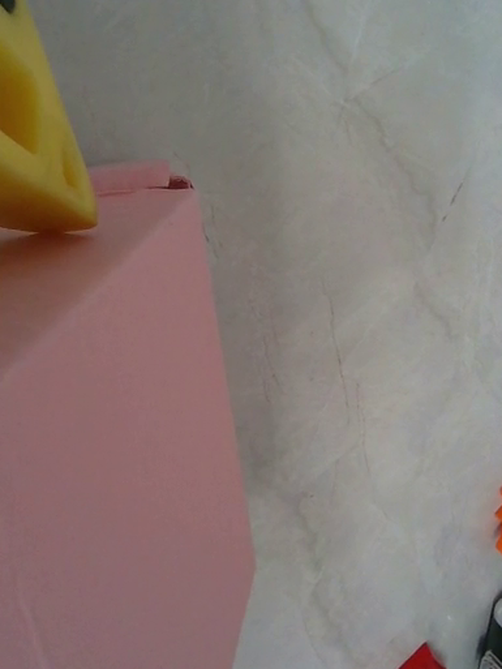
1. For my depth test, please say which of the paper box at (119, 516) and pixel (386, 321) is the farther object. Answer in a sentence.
Of the pair the paper box at (119, 516) and pixel (386, 321), the one farther out is pixel (386, 321).
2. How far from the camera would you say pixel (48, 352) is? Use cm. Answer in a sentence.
The z-distance from the camera to pixel (48, 352) is 6.6 cm.
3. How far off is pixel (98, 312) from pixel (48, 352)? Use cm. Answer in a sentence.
The distance of pixel (48, 352) from pixel (98, 312) is about 1.4 cm.
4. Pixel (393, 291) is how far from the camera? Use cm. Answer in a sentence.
From where the picture was taken, pixel (393, 291) is about 22.4 cm away.
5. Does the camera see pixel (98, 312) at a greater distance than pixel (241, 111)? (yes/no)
no
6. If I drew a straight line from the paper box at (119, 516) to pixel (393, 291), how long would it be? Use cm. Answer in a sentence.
Pixel (393, 291) lies at a distance from the paper box at (119, 516) of about 17.0 cm.
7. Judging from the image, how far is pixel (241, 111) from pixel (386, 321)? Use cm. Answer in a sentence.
The distance separating pixel (241, 111) and pixel (386, 321) is roughly 10.9 cm.
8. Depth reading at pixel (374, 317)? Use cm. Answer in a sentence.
From where the picture was taken, pixel (374, 317) is about 22.5 cm away.
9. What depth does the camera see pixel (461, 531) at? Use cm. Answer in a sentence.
Measured from the camera, pixel (461, 531) is 30.5 cm away.
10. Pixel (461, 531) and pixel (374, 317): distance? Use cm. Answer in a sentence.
Measured point to point, pixel (461, 531) and pixel (374, 317) are 16.6 cm apart.
